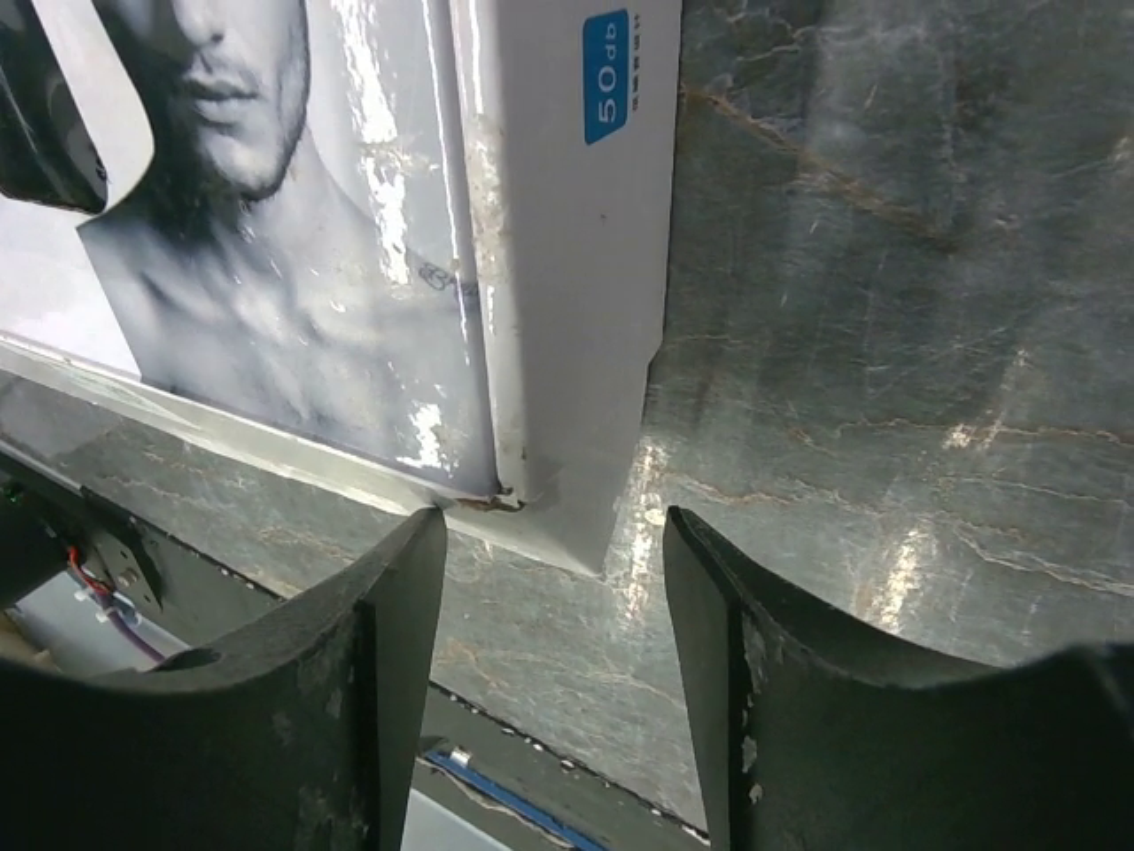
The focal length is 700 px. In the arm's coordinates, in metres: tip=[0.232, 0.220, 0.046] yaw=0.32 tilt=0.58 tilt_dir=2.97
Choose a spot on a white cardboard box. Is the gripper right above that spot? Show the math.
White cardboard box: pixel (447, 344)
Where the gripper would land: (627, 437)
Offset right in the picture ≈ -0.002 m
Offset up in the picture ≈ 0.055 m
Picture right, in the arm's axes = (cos(yaw), sin(yaw)) = (cos(0.32), sin(0.32)) = (0.949, 0.315)
Picture up, in the arm's axes = (-sin(yaw), cos(yaw)) = (-0.315, 0.949)
Move = offset right × picture right + offset up × picture up = -0.002 × (0.949, 0.315) + 0.055 × (-0.315, 0.949) = (-0.019, 0.052) m
New position = tip + move = (0.232, 0.220) + (-0.019, 0.052) = (0.213, 0.272) m
Distance to move = √((-0.019)² + 0.052²) = 0.055 m
Lined up (within 0.02 m)? 0.055 ≥ 0.02, so no
